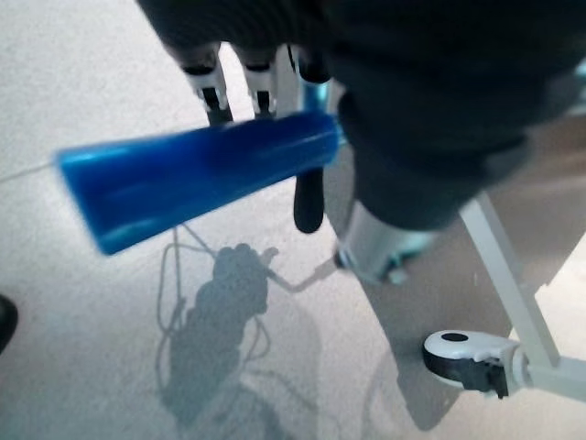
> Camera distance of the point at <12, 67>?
343 mm
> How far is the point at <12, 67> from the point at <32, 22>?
69 mm
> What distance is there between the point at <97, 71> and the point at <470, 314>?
772 mm
